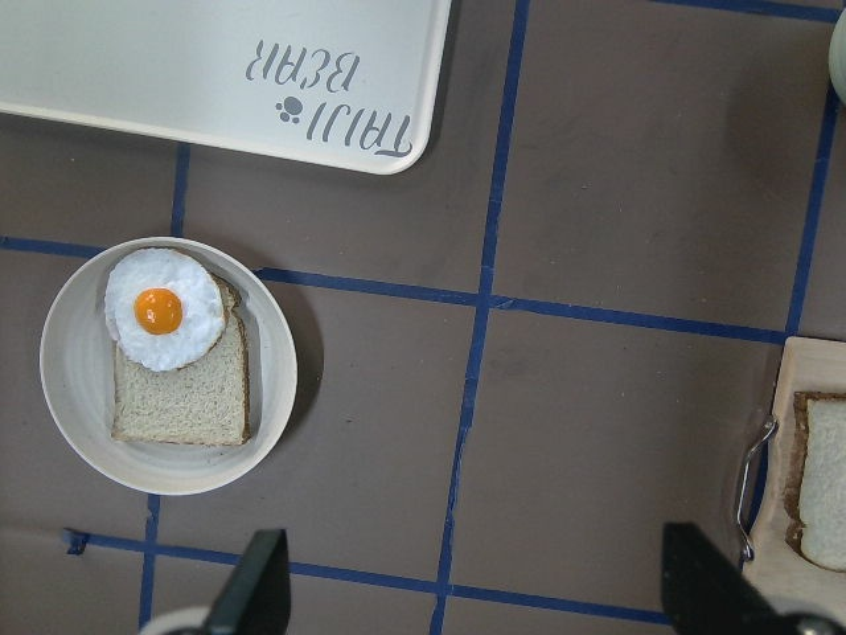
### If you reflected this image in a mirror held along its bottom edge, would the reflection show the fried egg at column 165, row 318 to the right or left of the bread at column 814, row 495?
Left.

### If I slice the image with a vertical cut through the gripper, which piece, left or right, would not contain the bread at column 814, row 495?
Left.

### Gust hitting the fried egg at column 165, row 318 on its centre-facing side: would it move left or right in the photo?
Left.

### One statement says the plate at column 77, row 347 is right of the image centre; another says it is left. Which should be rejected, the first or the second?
The first.

